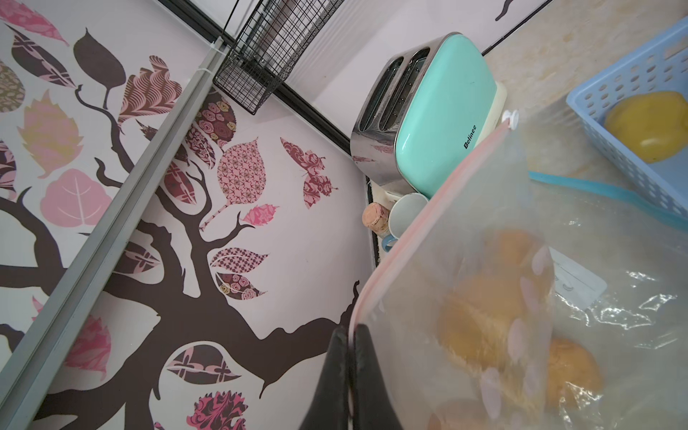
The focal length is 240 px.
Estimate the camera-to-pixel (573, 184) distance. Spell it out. thirteen inches
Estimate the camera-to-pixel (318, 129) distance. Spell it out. twenty-seven inches
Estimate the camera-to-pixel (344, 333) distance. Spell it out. three inches
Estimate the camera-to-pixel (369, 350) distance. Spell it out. three inches
